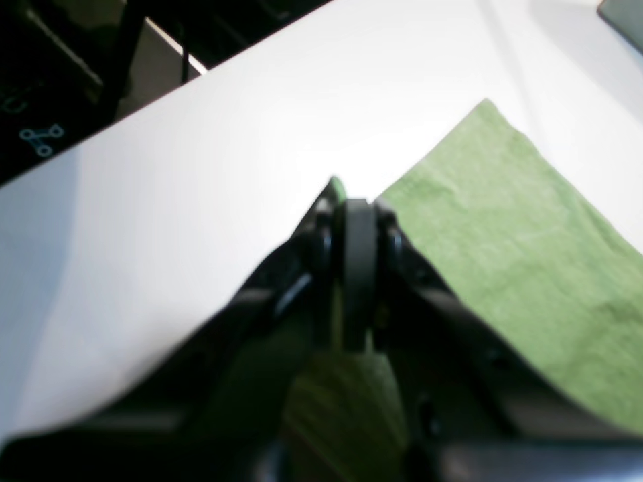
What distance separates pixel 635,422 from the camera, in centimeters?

27.5

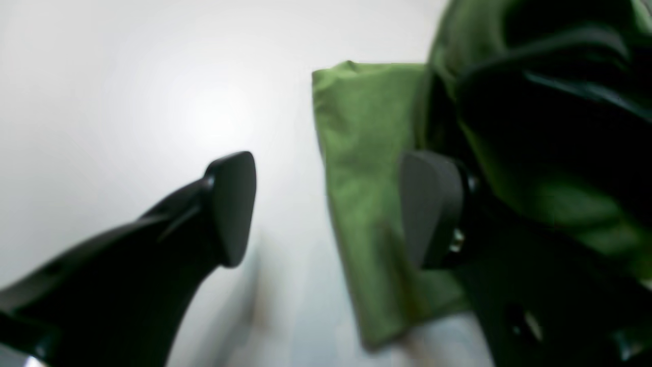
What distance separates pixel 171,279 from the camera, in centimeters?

6.8

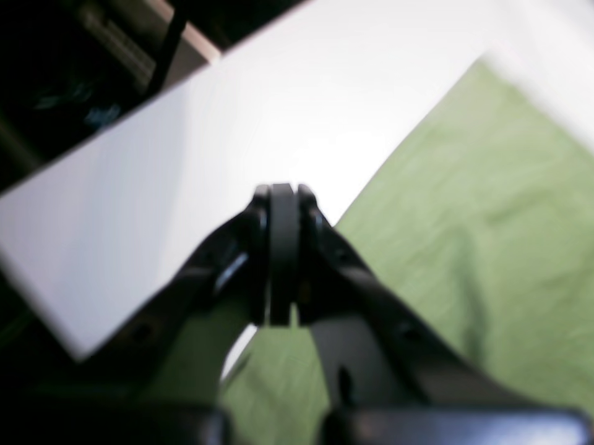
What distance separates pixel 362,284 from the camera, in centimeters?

7.7

